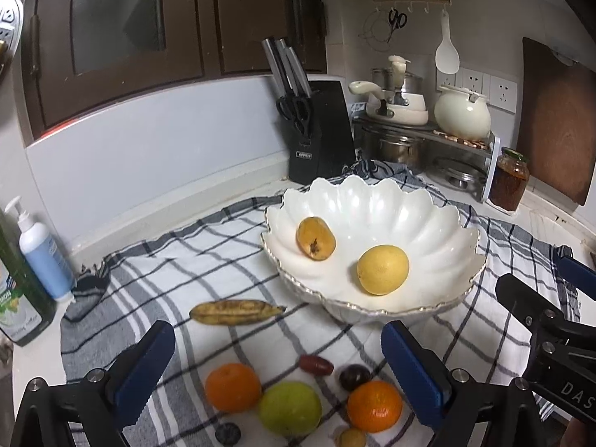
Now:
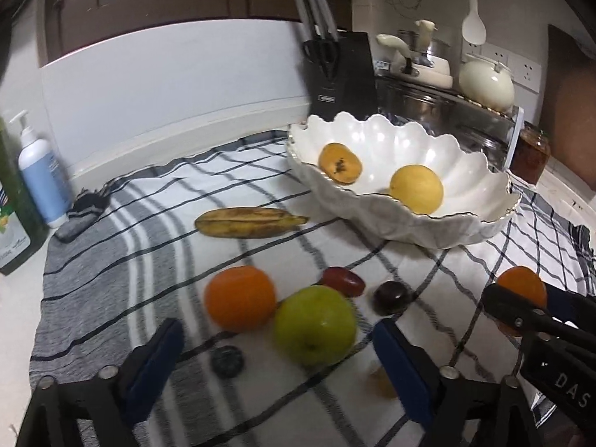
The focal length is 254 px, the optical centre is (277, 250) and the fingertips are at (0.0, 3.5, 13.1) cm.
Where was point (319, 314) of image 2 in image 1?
[290, 404]
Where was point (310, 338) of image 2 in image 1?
[285, 422]
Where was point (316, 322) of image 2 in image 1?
[288, 411]
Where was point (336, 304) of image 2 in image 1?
[303, 395]
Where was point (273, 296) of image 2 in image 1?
[258, 387]
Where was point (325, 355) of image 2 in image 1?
[298, 431]
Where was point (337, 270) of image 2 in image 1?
[309, 357]
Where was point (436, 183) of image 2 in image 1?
[401, 263]
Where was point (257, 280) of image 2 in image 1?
[244, 377]
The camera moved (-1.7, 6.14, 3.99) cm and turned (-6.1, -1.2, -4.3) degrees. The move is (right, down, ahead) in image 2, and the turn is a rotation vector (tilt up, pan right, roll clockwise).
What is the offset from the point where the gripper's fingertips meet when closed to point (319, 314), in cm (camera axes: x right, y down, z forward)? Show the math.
Match in image 1: (290, 404)
Lens distortion: too large to triangulate
Estimated depth ≈ 12.7 cm
Right of the camera = (x − centre x) × depth ÷ focal length = (319 − 277) × 12.7 ÷ 254 = 2.1 cm
Down from the camera = (y − centre y) × depth ÷ focal length = (314 − 250) × 12.7 ÷ 254 = 3.2 cm
Offset = (right, down, depth) − fingertips = (2.1, 3.2, 12.7) − (0.0, 3.5, 13.1) = (2.1, -0.3, -0.4) cm
Between the fingers? maybe
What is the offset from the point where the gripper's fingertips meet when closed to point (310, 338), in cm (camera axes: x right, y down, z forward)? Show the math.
Match in image 1: (285, 422)
Lens distortion: too large to triangulate
Estimated depth ≈ 12.4 cm
Right of the camera ≈ 1.7 cm
Down from the camera ≈ 4.5 cm
Offset = (right, down, depth) − fingertips = (1.7, 4.5, 12.4) − (0.0, 3.5, 13.1) = (1.7, 1.0, -0.7) cm
Between the fingers? yes
